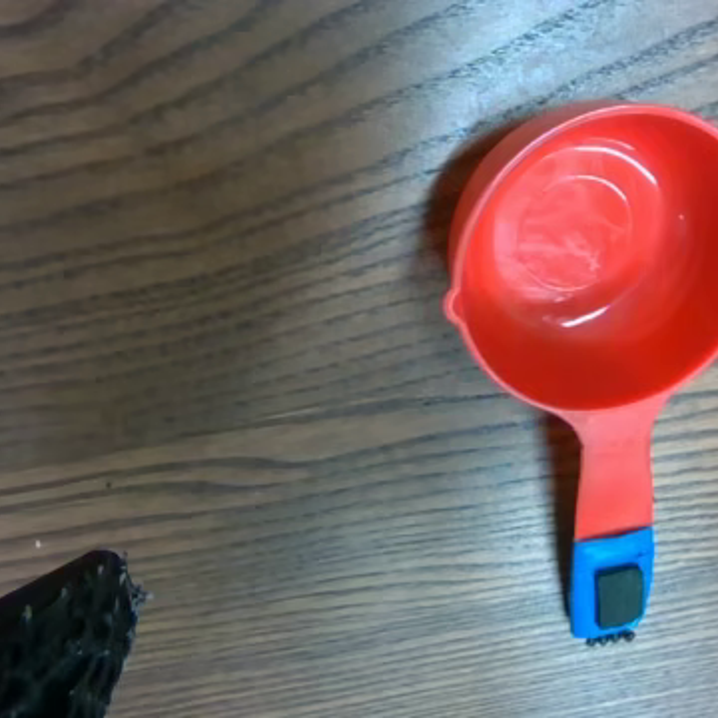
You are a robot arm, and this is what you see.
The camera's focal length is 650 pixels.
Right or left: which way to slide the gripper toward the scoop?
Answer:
right
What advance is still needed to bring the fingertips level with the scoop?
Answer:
~7.7 cm
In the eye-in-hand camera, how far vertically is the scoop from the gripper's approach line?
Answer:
up 2.9 cm
